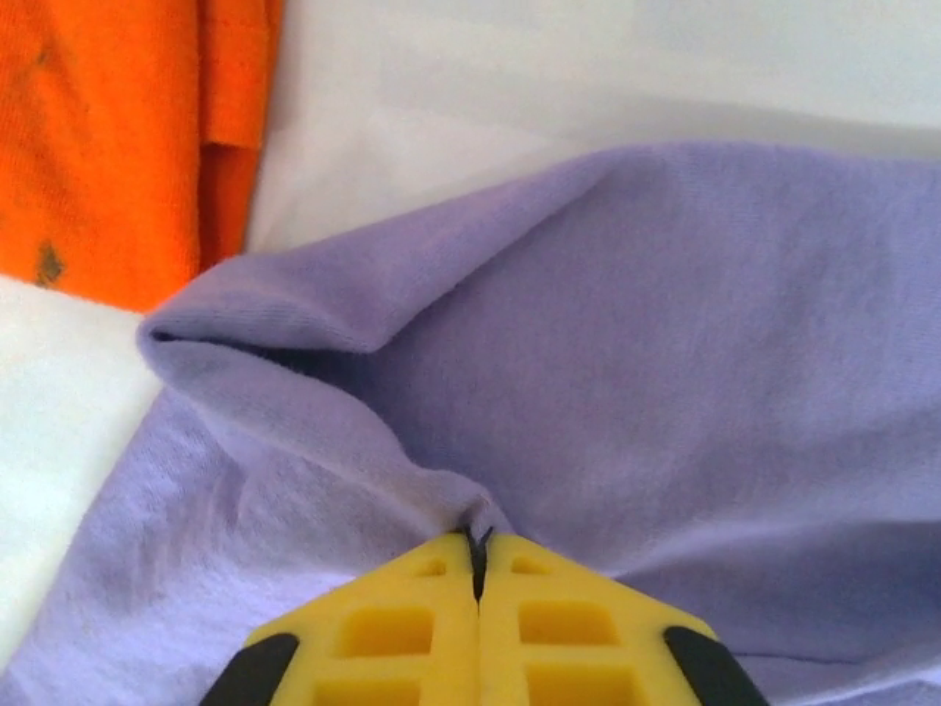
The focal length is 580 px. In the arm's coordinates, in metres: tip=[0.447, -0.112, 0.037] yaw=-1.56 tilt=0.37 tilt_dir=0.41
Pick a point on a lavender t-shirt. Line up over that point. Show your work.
Lavender t-shirt: at (662, 366)
Where the gripper would land: (490, 536)
Gap right in the picture ~ 0.029 m
Gap up in the picture ~ 0.031 m
Picture right, in the arm's axes = (cos(yaw), sin(yaw)) = (cos(-1.56), sin(-1.56)) = (0.011, -1.000)
Picture up, in the arm's axes = (-sin(yaw), cos(yaw)) = (1.000, 0.011)
Move = gap right * picture right + gap up * picture up = 0.029 * (0.011, -1.000) + 0.031 * (1.000, 0.011) = (0.031, -0.029) m
Goal = tip + move = (0.447, -0.112) + (0.031, -0.029) = (0.478, -0.141) m
Distance to move = sqrt(0.031**2 + (-0.029)**2) = 0.042 m
Lined up already (within 0.02 m)? 0.042 >= 0.02, so no
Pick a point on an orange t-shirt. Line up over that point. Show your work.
Orange t-shirt: at (102, 134)
Where the gripper would land: (490, 536)
Gap right in the picture ~ -0.067 m
Gap up in the picture ~ 0.073 m
Picture right, in the arm's axes = (cos(yaw), sin(yaw)) = (cos(-1.56), sin(-1.56)) = (0.011, -1.000)
Picture up, in the arm's axes = (-sin(yaw), cos(yaw)) = (1.000, 0.011)
Move = gap right * picture right + gap up * picture up = -0.067 * (0.011, -1.000) + 0.073 * (1.000, 0.011) = (0.072, 0.068) m
Goal = tip + move = (0.447, -0.112) + (0.072, 0.068) = (0.519, -0.044) m
Distance to move = sqrt(0.072**2 + 0.068**2) = 0.099 m
Lined up already (within 0.02 m)? 0.099 >= 0.02, so no
